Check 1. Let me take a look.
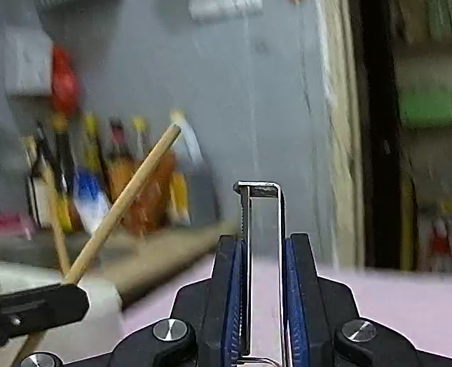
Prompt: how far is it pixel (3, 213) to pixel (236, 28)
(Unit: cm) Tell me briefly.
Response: My estimate is 72.8 cm.

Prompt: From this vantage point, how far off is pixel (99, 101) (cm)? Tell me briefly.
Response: Depth: 110.1 cm.

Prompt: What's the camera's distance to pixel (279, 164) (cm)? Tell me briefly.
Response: I'd say 88.6 cm.

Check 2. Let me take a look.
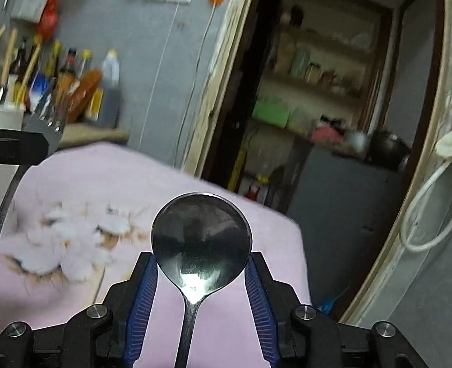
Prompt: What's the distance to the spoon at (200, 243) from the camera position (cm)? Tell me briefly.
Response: 11.6 cm from the camera.

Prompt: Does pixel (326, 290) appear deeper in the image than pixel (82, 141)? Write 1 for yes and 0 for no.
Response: 1

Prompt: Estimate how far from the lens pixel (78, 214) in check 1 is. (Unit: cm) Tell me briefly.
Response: About 91.2 cm.

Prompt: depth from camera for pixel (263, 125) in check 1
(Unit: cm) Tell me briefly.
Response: That's 88.8 cm.

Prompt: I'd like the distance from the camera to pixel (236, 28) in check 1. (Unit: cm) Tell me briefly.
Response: 87.6 cm.

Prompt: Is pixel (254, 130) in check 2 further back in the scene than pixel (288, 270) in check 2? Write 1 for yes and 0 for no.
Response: 1

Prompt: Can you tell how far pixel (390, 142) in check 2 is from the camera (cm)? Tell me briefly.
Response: About 108.5 cm from the camera.

